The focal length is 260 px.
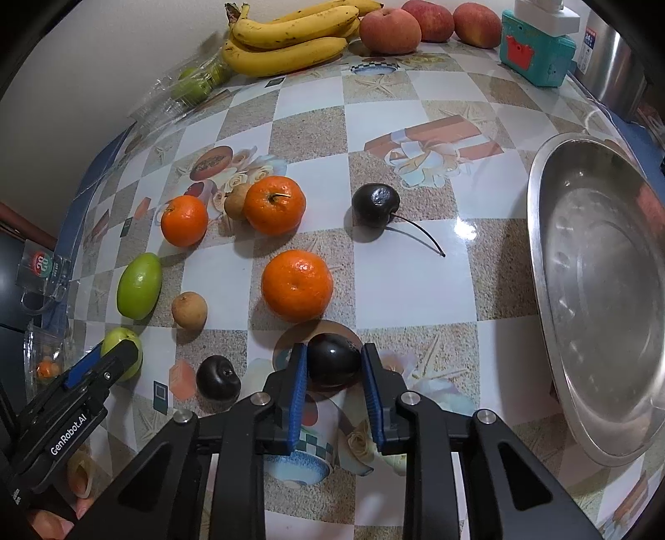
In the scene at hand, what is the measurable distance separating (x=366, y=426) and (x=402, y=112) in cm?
22.5

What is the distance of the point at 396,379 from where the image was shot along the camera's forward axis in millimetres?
92

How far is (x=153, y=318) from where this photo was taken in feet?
0.575

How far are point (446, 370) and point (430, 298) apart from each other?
4.0 cm

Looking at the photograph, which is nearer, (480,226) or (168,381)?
(480,226)

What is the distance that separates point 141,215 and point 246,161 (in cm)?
14.6

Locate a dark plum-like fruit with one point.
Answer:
(332, 360)

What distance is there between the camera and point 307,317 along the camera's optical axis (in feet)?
0.411

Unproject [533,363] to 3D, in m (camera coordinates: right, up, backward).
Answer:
(0.114, -0.044, -0.105)

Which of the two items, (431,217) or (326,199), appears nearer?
(431,217)

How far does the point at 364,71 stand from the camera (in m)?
0.195

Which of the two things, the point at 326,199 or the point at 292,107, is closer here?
the point at 326,199

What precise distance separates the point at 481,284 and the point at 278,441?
0.126 meters

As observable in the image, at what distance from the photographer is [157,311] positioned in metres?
0.176

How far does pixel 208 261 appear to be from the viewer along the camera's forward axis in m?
0.174

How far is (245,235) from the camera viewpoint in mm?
171

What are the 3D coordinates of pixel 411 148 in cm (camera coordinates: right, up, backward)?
(5.7, 9.8, -15.6)

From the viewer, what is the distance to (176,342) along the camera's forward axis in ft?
0.535
